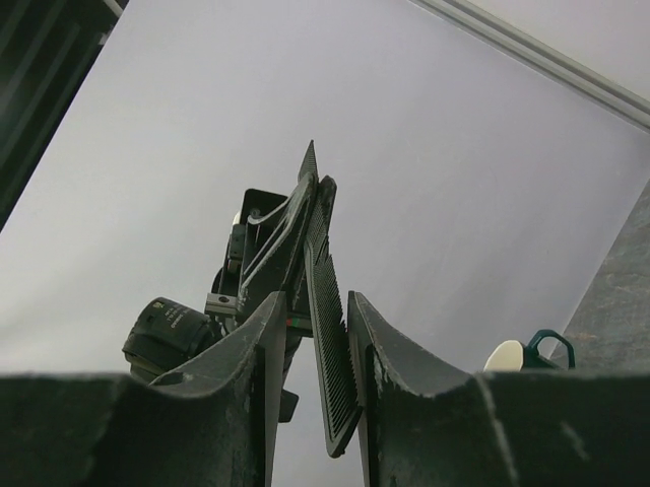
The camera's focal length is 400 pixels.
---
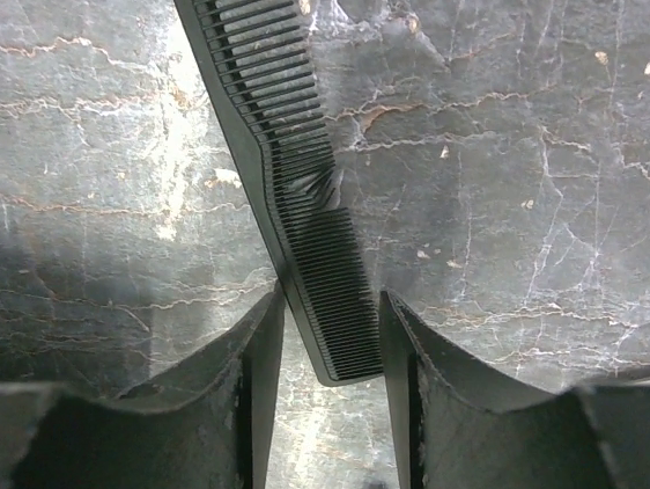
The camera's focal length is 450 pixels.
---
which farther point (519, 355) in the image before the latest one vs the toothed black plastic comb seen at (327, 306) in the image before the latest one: point (519, 355) in the image before the latest one
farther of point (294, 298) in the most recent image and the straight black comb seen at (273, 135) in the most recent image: point (294, 298) in the most recent image
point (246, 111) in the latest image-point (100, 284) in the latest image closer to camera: point (246, 111) in the latest image
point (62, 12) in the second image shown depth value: 12 cm
